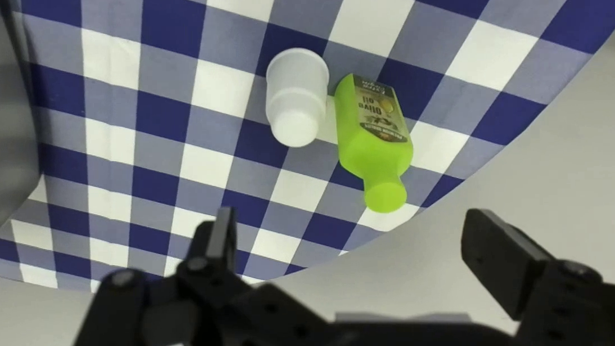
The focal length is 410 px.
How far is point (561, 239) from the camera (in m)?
0.515
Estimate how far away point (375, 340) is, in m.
0.084
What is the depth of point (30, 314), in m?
0.594
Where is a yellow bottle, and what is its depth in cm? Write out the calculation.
Position in the image: (373, 142)
Endpoints: (338, 147), (410, 138)
Apparent size = √((410 - 338)² + (147 - 138)²) = 73 px
Actual size ≈ 4.0 cm
Distance from the camera = focal length · actual size / apparent size = 410 · 4.0 / 73 = 22.5 cm
